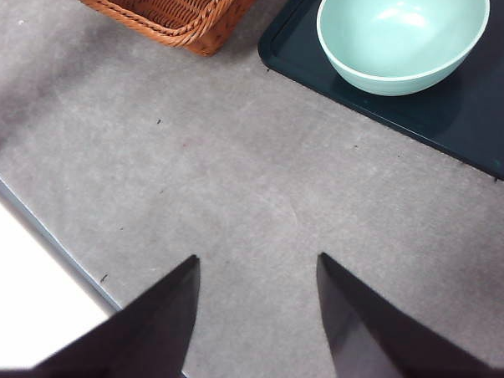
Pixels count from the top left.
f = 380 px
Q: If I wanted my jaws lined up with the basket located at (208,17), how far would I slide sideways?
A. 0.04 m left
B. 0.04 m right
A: A. 0.04 m left
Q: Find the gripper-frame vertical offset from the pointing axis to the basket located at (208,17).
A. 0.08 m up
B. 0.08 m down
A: A. 0.08 m up
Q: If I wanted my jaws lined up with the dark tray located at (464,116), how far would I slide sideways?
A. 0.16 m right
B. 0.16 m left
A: A. 0.16 m right
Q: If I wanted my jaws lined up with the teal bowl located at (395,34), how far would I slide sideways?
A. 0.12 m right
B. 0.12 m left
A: A. 0.12 m right
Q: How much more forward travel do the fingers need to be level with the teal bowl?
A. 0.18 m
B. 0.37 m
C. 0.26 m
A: C. 0.26 m
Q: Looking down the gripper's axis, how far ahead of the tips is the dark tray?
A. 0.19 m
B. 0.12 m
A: A. 0.19 m
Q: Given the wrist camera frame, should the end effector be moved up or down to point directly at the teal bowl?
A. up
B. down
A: A. up
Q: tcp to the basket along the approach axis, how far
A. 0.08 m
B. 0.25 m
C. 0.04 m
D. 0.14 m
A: B. 0.25 m
